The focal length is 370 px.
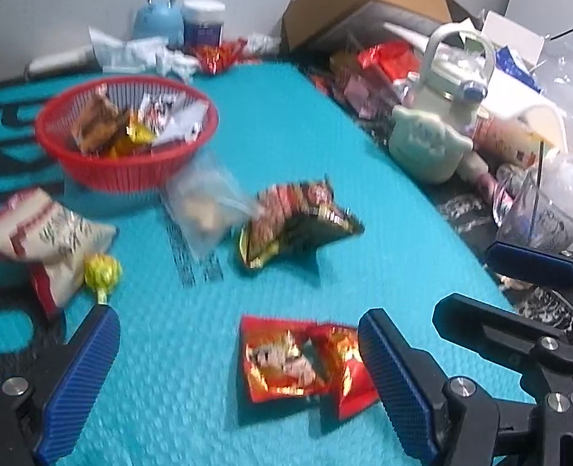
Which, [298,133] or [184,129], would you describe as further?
[298,133]

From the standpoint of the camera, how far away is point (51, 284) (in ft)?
0.688

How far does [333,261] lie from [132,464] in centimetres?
22.2

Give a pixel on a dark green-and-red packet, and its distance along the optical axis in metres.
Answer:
(294, 223), 0.281 metres

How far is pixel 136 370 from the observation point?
215mm

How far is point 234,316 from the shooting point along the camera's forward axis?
0.860 feet

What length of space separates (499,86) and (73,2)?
647 millimetres

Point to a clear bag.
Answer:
(203,205)

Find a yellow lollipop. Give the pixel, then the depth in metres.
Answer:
(103, 272), 0.232 metres

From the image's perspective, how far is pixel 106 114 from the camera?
0.941ft

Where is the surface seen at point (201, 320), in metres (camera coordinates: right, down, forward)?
(-0.059, 0.062, 0.253)

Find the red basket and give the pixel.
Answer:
(126, 141)

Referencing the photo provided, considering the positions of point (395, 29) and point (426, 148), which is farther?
point (395, 29)

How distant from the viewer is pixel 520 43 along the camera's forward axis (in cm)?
53.8

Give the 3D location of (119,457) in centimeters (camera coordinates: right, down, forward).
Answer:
(-9.2, 13.4, 17.3)

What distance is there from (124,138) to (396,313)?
29.2 cm

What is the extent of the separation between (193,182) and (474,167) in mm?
386

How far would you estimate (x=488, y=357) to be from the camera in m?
0.115

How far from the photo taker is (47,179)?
31.0cm

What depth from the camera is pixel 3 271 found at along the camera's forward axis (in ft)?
0.756

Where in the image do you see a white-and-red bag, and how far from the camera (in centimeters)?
(43, 235), 20.5 centimeters

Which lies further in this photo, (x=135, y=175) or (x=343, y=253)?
(x=343, y=253)
